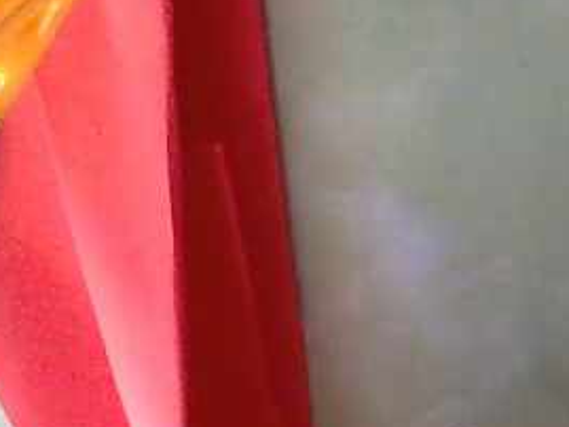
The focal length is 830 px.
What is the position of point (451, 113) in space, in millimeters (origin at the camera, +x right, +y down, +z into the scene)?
(13, -8, 68)

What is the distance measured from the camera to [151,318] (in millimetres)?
87

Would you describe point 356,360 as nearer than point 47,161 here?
Yes

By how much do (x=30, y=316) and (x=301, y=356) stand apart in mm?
52

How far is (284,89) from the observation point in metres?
0.08

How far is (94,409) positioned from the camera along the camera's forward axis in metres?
0.10

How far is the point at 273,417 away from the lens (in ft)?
0.26

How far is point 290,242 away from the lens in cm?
8.0

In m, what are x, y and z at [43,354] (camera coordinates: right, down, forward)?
(-0.034, 0.020, 0.113)

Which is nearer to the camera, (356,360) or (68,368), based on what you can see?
(356,360)

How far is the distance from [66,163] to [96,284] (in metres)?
0.01

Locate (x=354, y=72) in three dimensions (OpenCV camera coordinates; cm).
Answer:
(0.6, -1.2, 7.4)

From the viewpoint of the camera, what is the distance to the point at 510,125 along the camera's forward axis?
0.07 m

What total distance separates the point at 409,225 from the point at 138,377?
0.04m

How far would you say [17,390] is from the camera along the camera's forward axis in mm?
122

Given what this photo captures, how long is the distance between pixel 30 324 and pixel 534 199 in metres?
0.08

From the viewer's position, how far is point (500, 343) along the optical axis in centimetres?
6.7

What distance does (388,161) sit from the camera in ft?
0.24

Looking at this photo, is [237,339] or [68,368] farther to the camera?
[68,368]
